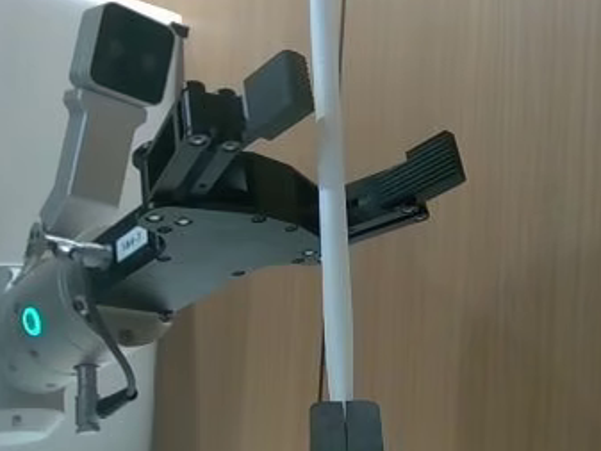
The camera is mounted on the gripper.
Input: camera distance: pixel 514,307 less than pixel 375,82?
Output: Yes.
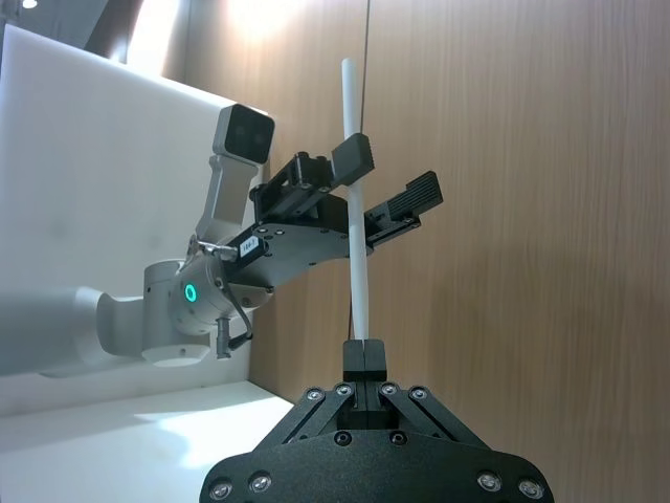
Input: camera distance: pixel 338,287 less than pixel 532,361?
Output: No.
